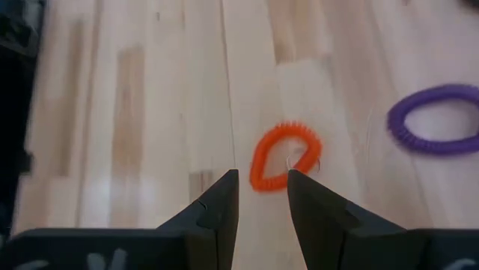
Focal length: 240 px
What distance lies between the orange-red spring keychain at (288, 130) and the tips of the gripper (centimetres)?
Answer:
roughly 8.3 cm
